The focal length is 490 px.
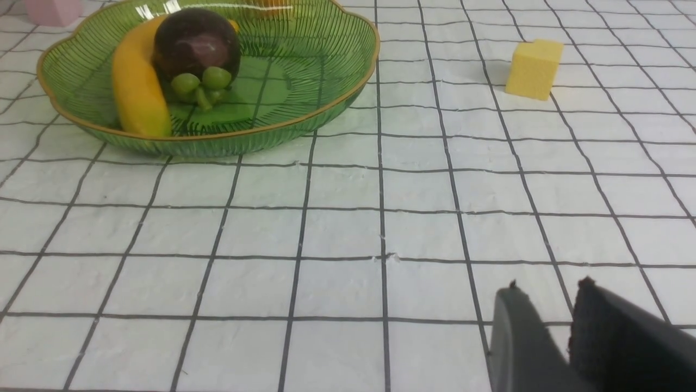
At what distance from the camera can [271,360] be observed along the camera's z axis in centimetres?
23.4

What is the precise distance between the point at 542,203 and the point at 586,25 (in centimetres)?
27.8

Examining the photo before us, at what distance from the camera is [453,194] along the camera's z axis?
31.6cm

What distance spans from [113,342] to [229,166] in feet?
0.448

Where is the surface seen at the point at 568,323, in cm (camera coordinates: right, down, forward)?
(10.5, 5.9, 24.8)

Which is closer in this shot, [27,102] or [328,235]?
[328,235]

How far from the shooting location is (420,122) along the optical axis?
0.373m

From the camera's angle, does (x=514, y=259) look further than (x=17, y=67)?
No

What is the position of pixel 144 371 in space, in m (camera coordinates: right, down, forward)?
(-0.099, 0.077, 0.230)

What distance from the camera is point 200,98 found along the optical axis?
368 millimetres

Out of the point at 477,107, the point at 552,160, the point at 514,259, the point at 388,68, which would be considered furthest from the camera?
the point at 388,68

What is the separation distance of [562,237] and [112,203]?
27.4 cm

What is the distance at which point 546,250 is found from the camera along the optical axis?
0.927 ft

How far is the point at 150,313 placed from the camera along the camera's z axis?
0.252 meters

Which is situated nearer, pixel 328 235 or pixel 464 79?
pixel 328 235

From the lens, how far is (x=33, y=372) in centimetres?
22.9

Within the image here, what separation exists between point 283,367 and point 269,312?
32 millimetres

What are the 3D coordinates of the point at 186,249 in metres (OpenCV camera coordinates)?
(-0.099, 0.025, 0.283)

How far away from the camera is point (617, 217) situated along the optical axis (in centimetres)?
30.1

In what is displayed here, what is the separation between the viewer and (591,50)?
0.455m

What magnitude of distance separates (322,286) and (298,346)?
0.121ft

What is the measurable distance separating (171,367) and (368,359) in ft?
0.303

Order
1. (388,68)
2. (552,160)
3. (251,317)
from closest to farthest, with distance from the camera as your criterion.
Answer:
(251,317) < (552,160) < (388,68)
